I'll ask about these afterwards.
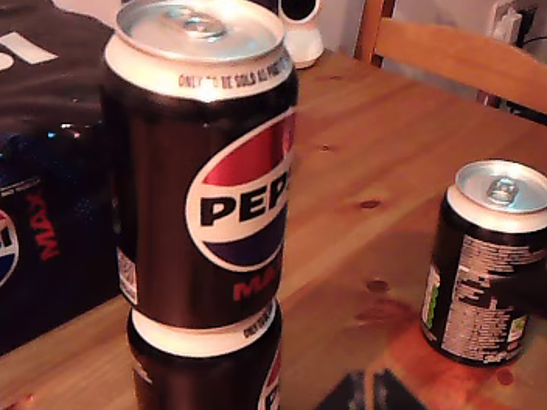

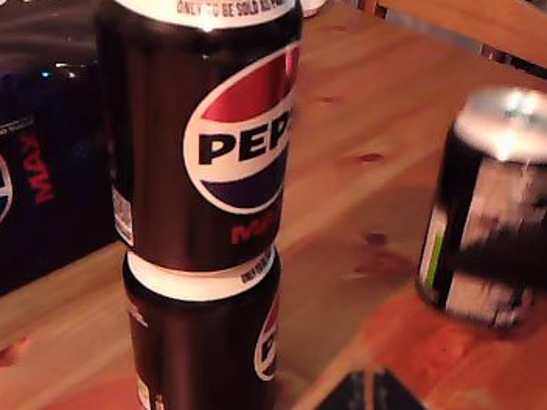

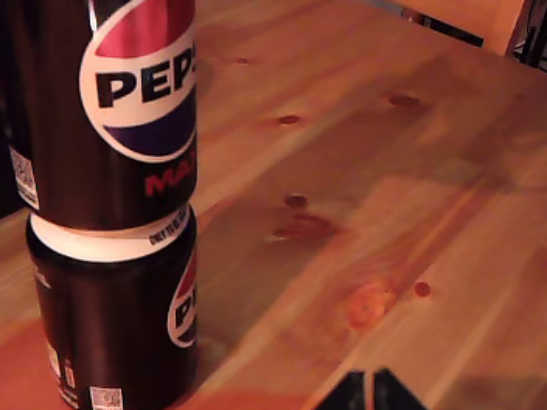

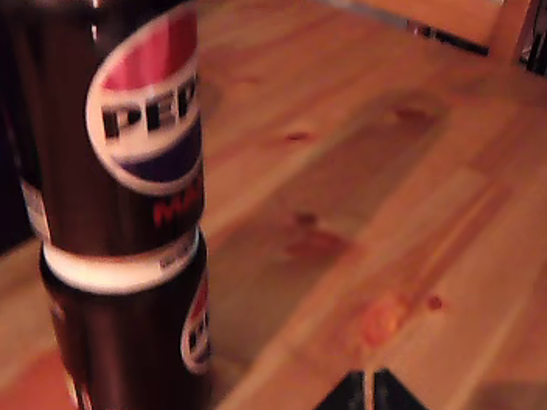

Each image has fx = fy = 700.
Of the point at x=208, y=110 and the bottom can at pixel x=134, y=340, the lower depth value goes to the bottom can at pixel x=134, y=340.
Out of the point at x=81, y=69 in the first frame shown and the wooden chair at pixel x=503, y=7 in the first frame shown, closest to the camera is the point at x=81, y=69 in the first frame shown.
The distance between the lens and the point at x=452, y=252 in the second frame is 13.5 in.
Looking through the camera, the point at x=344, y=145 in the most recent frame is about 21.9 in away.
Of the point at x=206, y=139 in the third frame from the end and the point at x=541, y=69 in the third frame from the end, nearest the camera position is the point at x=206, y=139 in the third frame from the end.
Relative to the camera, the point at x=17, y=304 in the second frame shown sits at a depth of 16.4 in.
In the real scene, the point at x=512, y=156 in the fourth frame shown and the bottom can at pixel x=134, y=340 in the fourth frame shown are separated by 14.8 in, point to point.
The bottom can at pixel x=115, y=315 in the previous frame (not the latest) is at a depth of 11.1 in.
